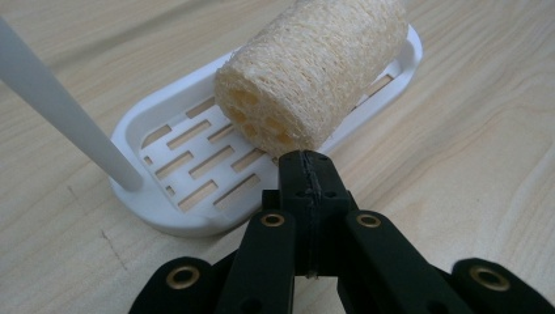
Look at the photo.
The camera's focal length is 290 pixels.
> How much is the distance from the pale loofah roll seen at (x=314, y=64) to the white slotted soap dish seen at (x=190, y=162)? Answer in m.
0.07 m
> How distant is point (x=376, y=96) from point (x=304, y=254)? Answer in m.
0.10 m
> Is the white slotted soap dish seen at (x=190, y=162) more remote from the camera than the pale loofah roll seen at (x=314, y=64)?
Yep
